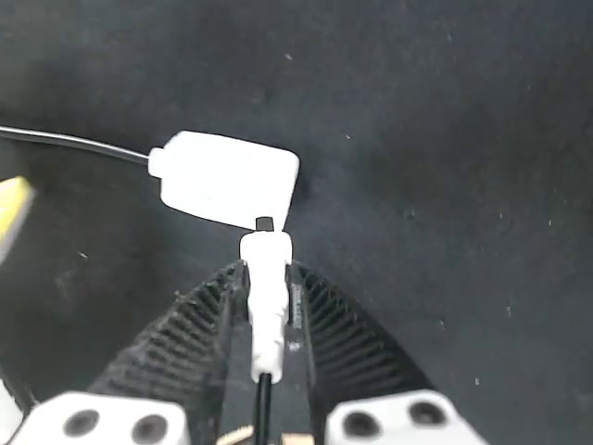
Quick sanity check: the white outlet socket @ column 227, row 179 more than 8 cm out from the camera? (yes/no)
yes
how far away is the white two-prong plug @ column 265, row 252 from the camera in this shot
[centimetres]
13.3 cm
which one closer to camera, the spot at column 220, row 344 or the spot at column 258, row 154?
the spot at column 220, row 344
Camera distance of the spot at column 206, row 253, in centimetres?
19.7 cm
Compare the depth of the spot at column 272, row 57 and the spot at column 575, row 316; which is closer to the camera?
the spot at column 272, row 57
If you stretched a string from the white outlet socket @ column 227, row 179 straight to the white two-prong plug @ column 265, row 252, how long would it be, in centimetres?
3.7 cm
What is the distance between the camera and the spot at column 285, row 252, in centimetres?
13.7 cm
